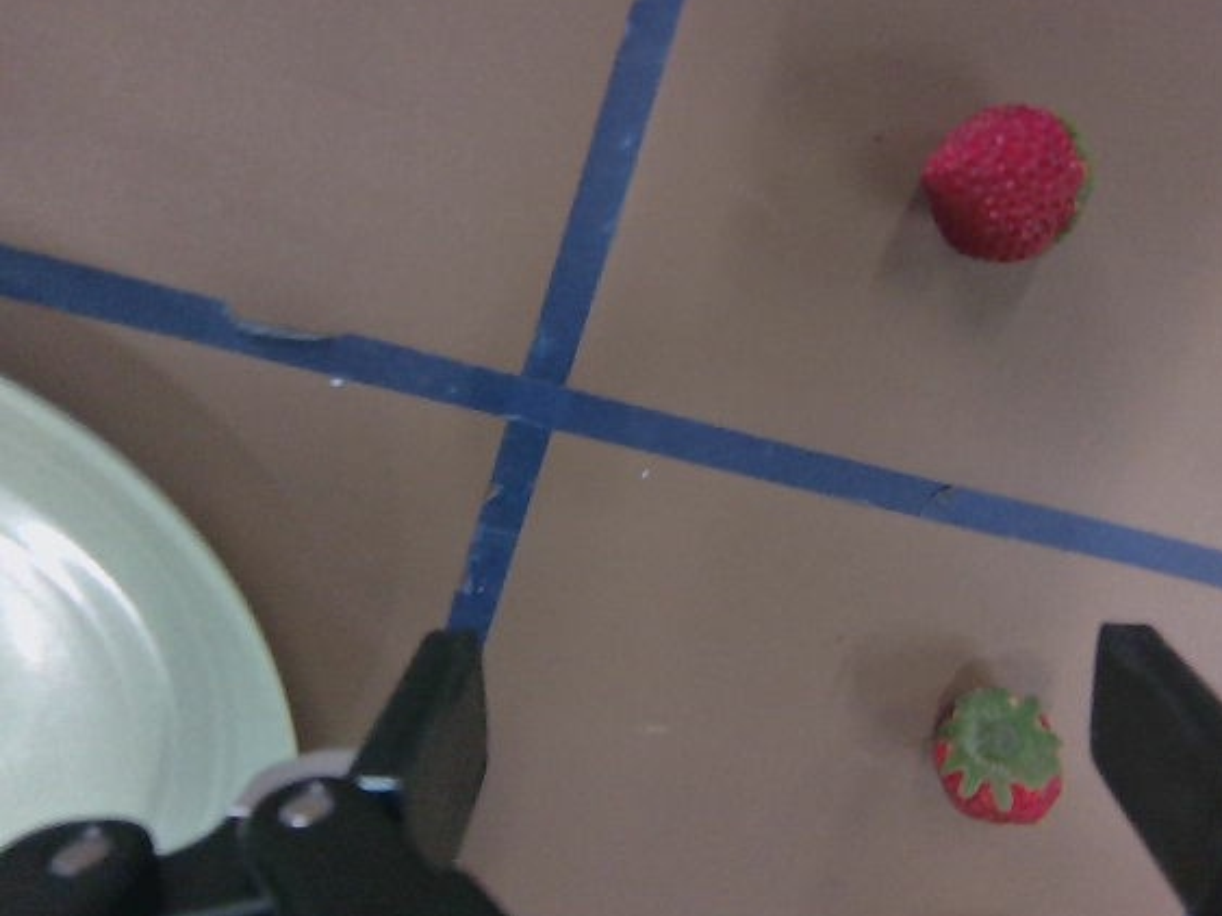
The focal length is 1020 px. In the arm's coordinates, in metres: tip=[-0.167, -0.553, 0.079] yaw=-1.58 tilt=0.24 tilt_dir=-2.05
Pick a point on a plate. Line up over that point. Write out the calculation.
Plate: at (142, 697)
Spot straight below the gripper: (697, 478)
Error right in the picture ≈ -0.121 m
Error up in the picture ≈ -0.035 m
Picture right, in the arm's axes = (cos(yaw), sin(yaw)) = (cos(-1.58), sin(-1.58)) = (-0.009, -1.000)
Picture up, in the arm's axes = (-sin(yaw), cos(yaw)) = (1.000, -0.009)
Move = error right × picture right + error up × picture up = -0.121 × (-0.009, -1.000) + (-0.035) × (1.000, -0.009) = (-0.034, 0.121) m
New position = tip + move = (-0.167, -0.553) + (-0.034, 0.121) = (-0.201, -0.432) m
Distance to move = √((-0.034)² + 0.121²) = 0.126 m
Already lined up (within 0.02 m)? 0.126 ≥ 0.02, so no
